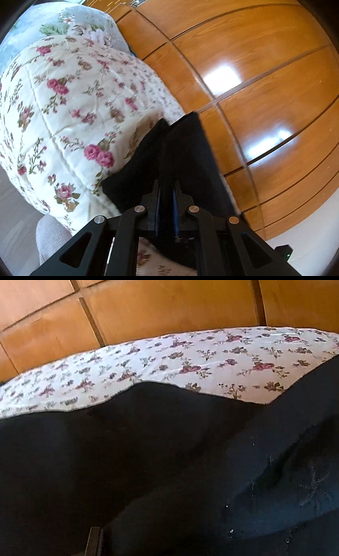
Operator: please estimate depth for pixel (188, 380)
[cm]
Robot: Measured from the camera, pixel (188, 380) is 31.7 cm away.
Operator: ok so the flowered bed cover located at (158, 366) and pixel (189, 293), which one is further away from the camera in this shot
Robot: When the flowered bed cover located at (158, 366) and pixel (189, 293) are compared by camera distance, the farther is pixel (189, 293).
Operator: What's the spatial distance between the flowered bed cover located at (158, 366) and pixel (188, 380) in cm?
Robot: Measured in 3D, the distance from the flowered bed cover located at (158, 366) to pixel (188, 380) is 7.8 cm.
Operator: Can you tell how much farther the camera is from pixel (3, 354) than from pixel (162, 342) in cm?
Robot: Relative to pixel (162, 342), pixel (3, 354) is further back by 23.3 cm.
Operator: Out of pixel (246, 356) and pixel (127, 473), which is closer in?
Robot: When pixel (246, 356) and pixel (127, 473) are compared by distance to the camera, the closer is pixel (127, 473).
